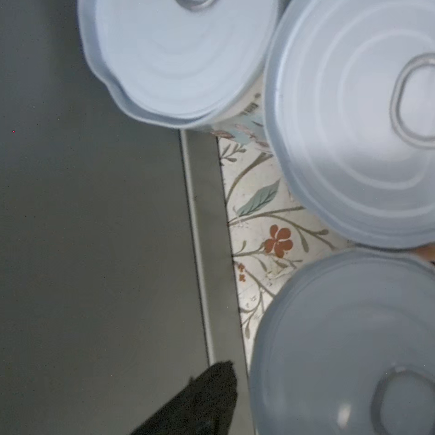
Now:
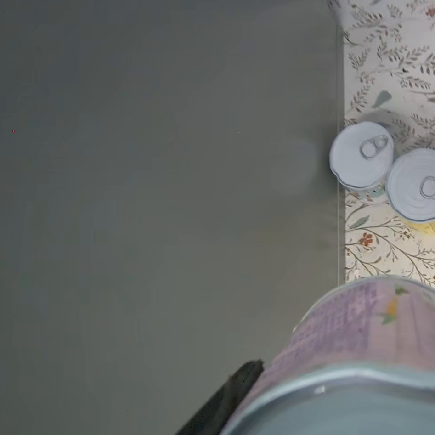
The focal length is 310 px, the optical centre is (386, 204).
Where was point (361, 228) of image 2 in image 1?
[263, 213]
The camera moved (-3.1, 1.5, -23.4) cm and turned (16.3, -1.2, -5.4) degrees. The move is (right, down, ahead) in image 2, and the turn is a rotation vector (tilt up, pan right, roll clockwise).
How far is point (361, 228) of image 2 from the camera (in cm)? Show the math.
In image 1: (263, 213)
Lens distortion: small
Without the rotation = (263, 213) rotated by (-16.3, 1.2, 5.4) degrees = (261, 292)
Shift in x = 261 − 361 = -100 px
Pixels from centre = 261 − 386 = -125 px
Depth = (focal length × move right − pixels from centre × move ahead) ÷ shift = (310 × (-3.1) − (-125) × (-23.4)) ÷ (-100) = (-961 − 2925) ÷ (-100) = -3886 ÷ (-100) = 38.9 cm
